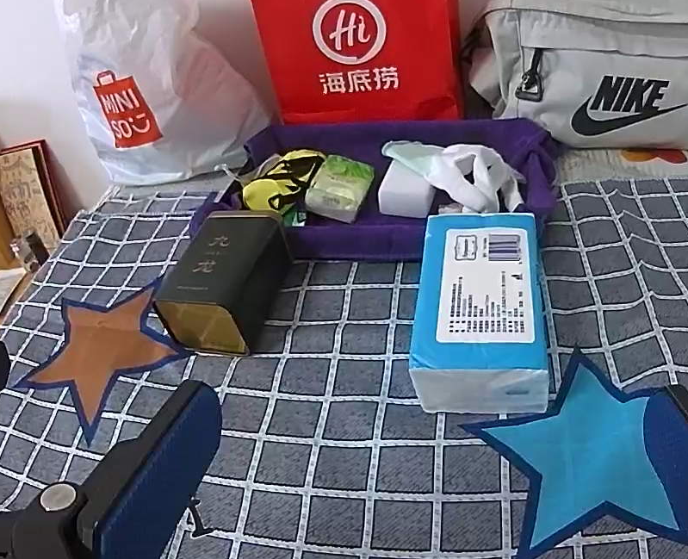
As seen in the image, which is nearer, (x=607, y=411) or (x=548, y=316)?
(x=607, y=411)

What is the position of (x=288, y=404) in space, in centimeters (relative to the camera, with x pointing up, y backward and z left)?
(-9.5, -39.8, 4.4)

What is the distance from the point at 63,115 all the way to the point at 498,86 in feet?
2.52

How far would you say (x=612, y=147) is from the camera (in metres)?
0.56

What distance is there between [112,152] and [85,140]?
11.75 inches

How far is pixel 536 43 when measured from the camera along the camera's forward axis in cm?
52.2

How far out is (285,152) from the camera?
65.8cm

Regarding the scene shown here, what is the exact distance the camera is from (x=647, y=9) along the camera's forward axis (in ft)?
1.58

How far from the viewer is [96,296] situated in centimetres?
53.6

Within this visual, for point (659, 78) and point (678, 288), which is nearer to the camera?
point (678, 288)

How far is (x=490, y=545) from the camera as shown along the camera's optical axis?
0.932 feet

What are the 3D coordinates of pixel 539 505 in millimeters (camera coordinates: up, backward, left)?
(-144, -294, -116)

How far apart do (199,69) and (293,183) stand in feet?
0.62

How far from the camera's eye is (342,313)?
18.03 inches

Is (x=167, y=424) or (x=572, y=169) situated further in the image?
(x=572, y=169)

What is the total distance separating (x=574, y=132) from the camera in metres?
0.56

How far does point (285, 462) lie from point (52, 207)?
848 mm

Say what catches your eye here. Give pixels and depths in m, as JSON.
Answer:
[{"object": "purple tray", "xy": [337, 240], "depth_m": 0.488}]
